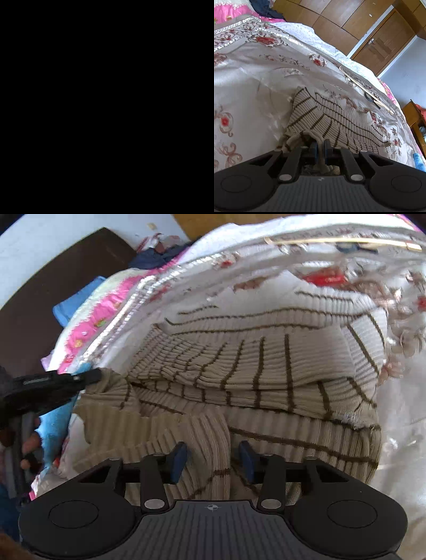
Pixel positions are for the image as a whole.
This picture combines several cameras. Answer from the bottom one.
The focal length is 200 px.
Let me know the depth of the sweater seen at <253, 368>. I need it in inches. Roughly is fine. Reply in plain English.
The camera is 7 inches from the sweater seen at <253, 368>.

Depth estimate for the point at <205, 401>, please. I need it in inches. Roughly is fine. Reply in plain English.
8 inches from the camera.

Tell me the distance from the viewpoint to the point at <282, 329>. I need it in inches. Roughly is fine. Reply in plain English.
The point at <282, 329> sits about 8 inches away.

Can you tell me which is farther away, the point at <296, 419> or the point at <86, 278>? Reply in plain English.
The point at <86, 278> is further away.

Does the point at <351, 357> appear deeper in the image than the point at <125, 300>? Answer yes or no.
no

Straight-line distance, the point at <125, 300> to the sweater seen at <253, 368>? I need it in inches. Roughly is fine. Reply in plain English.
Approximately 33 inches.

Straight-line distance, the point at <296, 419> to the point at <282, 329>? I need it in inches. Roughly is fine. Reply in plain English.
That's roughly 5 inches.

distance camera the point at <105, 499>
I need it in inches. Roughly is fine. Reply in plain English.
About 2 inches.

